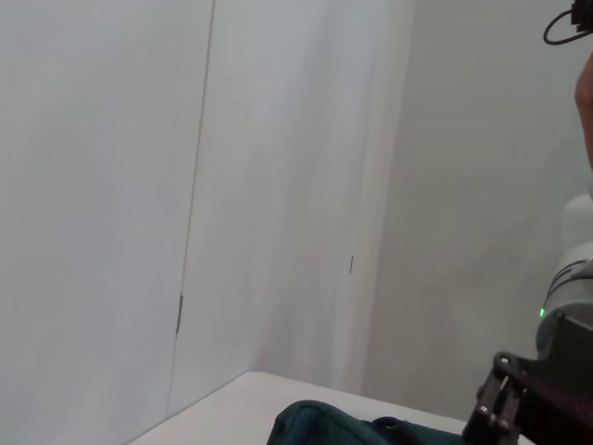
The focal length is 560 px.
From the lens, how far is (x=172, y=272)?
59.6 cm

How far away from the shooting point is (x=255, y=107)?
0.722 meters

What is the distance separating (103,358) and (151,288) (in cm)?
8.3

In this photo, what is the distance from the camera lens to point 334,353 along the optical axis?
126.6 centimetres

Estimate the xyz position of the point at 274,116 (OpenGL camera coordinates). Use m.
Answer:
(-0.021, 0.151, -0.781)

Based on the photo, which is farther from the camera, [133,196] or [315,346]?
[315,346]

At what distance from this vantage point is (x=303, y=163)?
912 millimetres

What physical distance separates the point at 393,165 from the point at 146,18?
1.192 meters

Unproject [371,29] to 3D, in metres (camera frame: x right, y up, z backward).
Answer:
(0.167, 0.406, -1.176)

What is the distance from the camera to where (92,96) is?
0.451m

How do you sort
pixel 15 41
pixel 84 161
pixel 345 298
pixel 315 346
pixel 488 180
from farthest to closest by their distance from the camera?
pixel 488 180
pixel 345 298
pixel 315 346
pixel 84 161
pixel 15 41

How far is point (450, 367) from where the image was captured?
1570mm

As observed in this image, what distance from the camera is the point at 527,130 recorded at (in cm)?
149.6

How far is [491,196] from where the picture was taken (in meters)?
1.527

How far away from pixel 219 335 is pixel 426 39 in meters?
1.185

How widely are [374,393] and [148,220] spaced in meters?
1.266

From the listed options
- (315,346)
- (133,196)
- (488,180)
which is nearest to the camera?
(133,196)

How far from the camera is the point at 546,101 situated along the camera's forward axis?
148.0 cm

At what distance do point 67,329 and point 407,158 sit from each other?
1.282m

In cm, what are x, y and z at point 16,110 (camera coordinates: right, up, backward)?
(-18.5, 7.8, -38.6)

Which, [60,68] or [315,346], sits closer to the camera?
[60,68]

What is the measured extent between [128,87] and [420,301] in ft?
4.139

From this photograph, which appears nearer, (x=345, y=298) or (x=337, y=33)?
(x=337, y=33)
